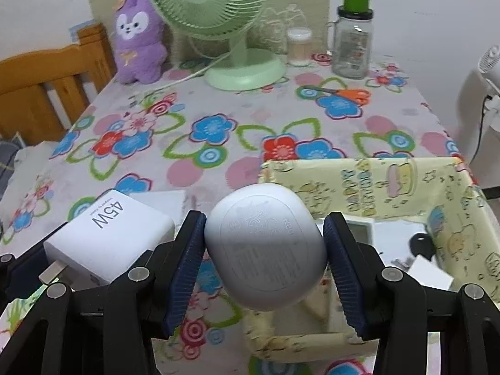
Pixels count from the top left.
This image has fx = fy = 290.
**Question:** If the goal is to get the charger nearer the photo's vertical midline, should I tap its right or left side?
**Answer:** left

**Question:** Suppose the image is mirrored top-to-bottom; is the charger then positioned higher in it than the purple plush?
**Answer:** yes

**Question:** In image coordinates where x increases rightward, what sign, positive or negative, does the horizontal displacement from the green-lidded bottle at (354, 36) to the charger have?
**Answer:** negative

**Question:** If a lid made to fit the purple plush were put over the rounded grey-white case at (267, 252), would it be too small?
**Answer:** no

